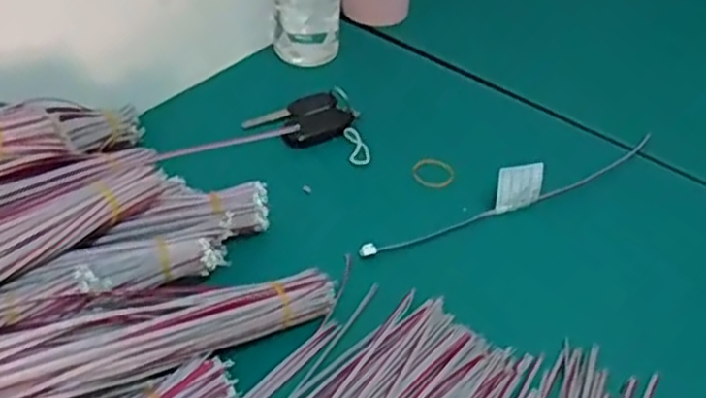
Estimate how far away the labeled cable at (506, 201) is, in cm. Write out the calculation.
Endpoints: (362, 245), (644, 146)
Actual span ~ 22.4 cm
Span in the image = sqrt((644 - 362)**2 + (245 - 146)**2) = 299 px
Focal length ~ 770 px
Depth = focal length * actual span / span in the image = 770 * 22.4 / 299 = 57.7 cm
